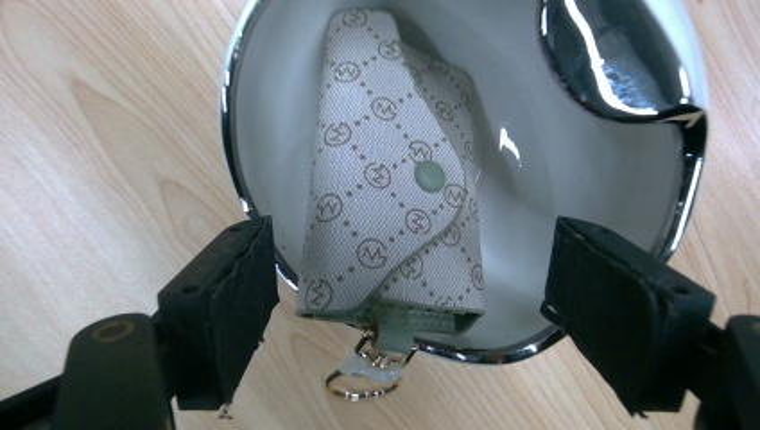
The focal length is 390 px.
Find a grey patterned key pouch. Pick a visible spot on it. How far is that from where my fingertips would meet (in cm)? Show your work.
Where the fingertips would meet: pixel (410, 237), depth: about 11.2 cm
Grey patterned key pouch: pixel (391, 276), depth: about 11.4 cm
Ahead = object depth - fingertip depth = 11.4 - 11.2 = 0.2 cm
Right of the fingertips: about -0.5 cm
Down from the fingertips: about 1.2 cm
Distance = sqrt(ahead^2 + right^2 + down^2) = sqrt(0.2^2 + (-0.5)^2 + 1.2^2) = 1.3 cm
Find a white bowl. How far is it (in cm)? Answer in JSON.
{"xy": [587, 74], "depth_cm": 8.0}
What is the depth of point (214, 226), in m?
0.187
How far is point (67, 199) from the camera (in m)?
0.178
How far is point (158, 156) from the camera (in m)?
0.181
